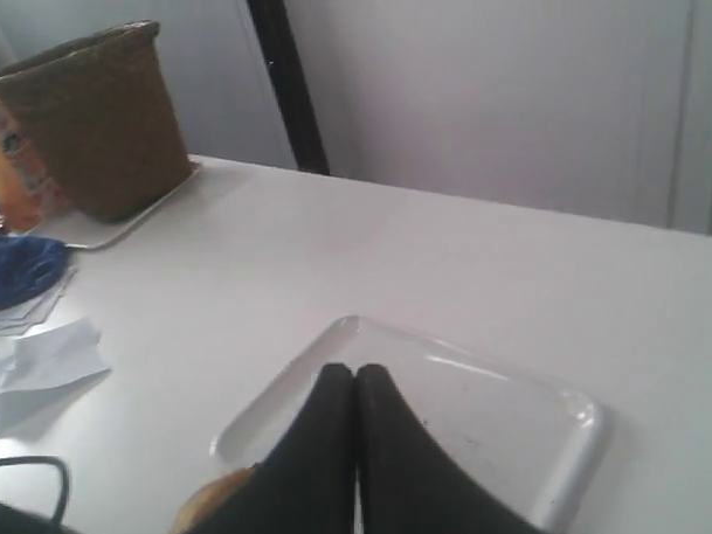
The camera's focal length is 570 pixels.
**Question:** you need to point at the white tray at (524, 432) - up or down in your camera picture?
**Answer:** down

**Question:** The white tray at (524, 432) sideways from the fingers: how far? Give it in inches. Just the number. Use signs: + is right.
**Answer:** 5.3

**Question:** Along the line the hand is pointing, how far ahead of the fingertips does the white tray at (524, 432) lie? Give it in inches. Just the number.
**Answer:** 9.8

